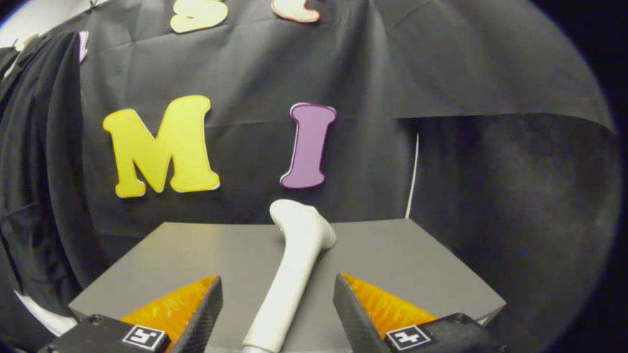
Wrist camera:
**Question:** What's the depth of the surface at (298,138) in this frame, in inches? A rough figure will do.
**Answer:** 28 in

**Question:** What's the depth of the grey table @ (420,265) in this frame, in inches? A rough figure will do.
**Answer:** 11 in

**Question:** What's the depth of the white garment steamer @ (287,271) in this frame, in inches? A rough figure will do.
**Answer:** 8 in

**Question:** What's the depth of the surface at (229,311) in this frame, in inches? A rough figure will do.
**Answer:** 8 in

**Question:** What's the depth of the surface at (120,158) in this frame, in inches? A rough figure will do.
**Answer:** 20 in

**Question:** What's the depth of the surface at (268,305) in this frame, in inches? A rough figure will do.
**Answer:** 7 in

